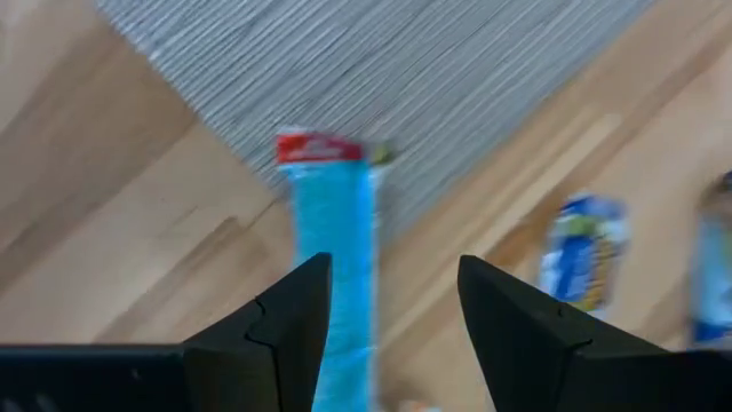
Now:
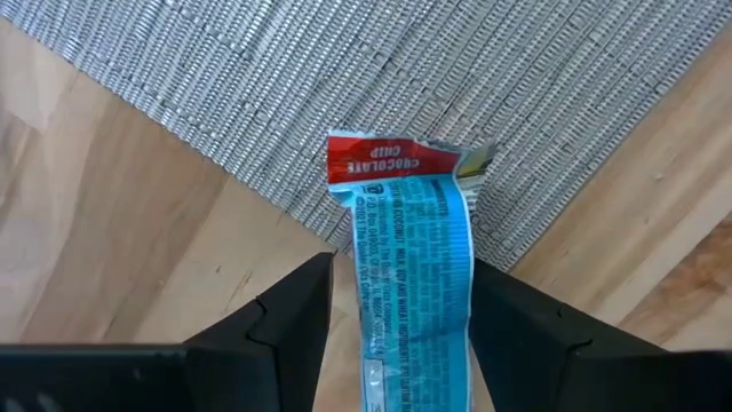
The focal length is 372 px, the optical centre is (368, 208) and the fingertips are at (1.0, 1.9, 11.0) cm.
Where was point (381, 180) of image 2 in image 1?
[315, 162]
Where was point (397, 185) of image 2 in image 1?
[326, 167]
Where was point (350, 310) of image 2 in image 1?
[277, 250]
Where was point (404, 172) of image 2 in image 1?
[331, 158]
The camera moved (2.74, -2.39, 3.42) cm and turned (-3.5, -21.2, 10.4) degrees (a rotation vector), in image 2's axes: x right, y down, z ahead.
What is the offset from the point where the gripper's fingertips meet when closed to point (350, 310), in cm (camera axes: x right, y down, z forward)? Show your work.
Match in image 1: (277, 250)
Lens distortion: small
With the camera's turn undone = (277, 250) rotated by (3.5, 21.2, -10.4) degrees = (423, 229)
Shift in y = 229 − 310 = -81 px
Pixels from centre = 229 − 208 = 21 px
Depth = (focal length × move down − pixels from centre × move ahead) / shift = (372 × (-2.39) − 21 × 3.42) / (-81) = (-889.08 − 71.82) / (-81) = -960.9 / (-81) = 11.9 cm
Right of the camera = (x − centre x) × depth / focal length = (350 − 368) × 11.9 / 372 = -0.6 cm
Down from the camera = (y − centre y) × depth / focal length = (310 − 208) × 11.9 / 372 = 3.3 cm
Offset = (right, down, depth) − fingertips = (-0.6, 3.3, 11.9) − (1.0, 1.9, 11.0) = (-1.6, 1.4, 0.9) cm
Between the fingers? maybe
